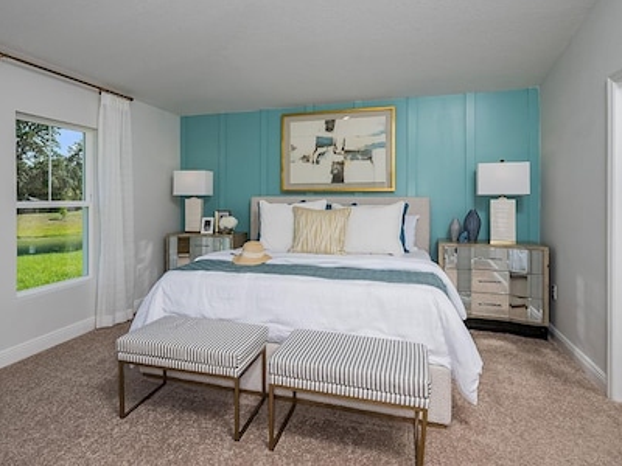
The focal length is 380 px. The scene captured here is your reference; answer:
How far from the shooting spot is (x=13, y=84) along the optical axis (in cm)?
274

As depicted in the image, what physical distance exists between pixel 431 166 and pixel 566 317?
6.21 ft

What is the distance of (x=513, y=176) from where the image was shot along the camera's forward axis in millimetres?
3925

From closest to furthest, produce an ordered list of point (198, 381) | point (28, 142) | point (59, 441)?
point (59, 441)
point (198, 381)
point (28, 142)

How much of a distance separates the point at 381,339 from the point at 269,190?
3.04 meters

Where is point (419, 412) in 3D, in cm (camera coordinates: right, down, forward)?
(52, 88, 205)

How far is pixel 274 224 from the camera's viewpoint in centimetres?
394

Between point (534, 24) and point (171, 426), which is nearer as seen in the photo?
point (171, 426)

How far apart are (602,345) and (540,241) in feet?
5.53

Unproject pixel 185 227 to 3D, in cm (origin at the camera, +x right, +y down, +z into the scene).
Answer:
(-169, -9, 490)

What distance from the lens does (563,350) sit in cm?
347

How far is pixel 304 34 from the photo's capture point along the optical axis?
8.71ft

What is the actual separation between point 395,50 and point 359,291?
1942mm

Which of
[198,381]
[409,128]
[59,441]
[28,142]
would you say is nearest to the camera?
[59,441]

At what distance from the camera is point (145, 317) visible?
260 cm

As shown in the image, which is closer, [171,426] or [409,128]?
[171,426]

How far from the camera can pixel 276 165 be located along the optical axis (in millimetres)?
4793

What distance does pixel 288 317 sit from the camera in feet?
8.11

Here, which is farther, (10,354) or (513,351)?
(513,351)

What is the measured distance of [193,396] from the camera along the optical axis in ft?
8.19

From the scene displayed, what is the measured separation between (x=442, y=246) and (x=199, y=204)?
9.55 feet

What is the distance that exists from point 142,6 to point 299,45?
118 centimetres

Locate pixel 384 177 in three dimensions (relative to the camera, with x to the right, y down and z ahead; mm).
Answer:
(821, -664, 4494)
